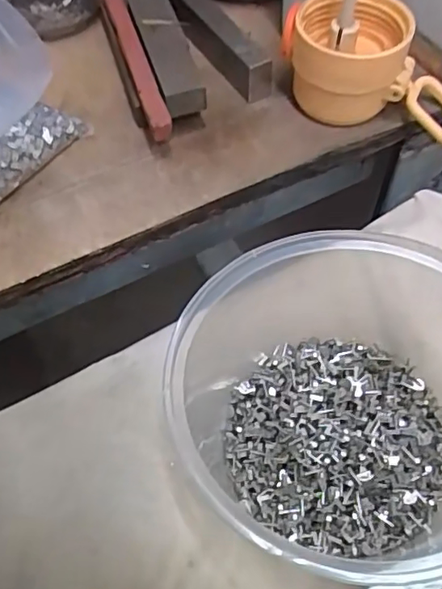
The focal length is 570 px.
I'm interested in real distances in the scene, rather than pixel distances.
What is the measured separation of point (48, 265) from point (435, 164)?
26.2 cm

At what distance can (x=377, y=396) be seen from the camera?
25.9 centimetres

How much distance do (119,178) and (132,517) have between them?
0.627 feet

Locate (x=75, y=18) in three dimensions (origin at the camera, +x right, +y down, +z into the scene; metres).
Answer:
(-0.100, -0.187, 0.412)

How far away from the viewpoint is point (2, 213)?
1.081 feet

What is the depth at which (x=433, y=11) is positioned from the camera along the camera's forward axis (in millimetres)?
407

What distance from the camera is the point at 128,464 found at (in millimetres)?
264

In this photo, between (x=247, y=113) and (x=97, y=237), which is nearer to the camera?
(x=97, y=237)

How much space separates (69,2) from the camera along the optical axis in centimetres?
40.2

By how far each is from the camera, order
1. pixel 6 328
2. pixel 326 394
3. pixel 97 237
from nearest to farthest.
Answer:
pixel 326 394
pixel 97 237
pixel 6 328

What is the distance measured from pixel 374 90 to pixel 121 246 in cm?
16.6

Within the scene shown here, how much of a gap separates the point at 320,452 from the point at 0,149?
23.6cm

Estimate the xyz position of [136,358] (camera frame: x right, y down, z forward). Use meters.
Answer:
(-0.046, 0.035, 0.306)

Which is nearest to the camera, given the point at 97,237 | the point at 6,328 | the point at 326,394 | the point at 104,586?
the point at 104,586

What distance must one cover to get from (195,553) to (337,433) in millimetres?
81

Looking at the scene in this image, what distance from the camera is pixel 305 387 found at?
0.266 m

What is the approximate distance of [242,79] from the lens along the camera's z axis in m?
0.371

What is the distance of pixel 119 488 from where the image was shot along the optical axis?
25.8 centimetres

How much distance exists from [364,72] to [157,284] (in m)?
0.203

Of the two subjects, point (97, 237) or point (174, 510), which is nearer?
point (174, 510)

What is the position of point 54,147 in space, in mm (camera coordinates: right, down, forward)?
(-98, -86, 347)

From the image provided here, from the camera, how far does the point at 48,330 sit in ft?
1.538

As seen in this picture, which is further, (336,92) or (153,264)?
(153,264)
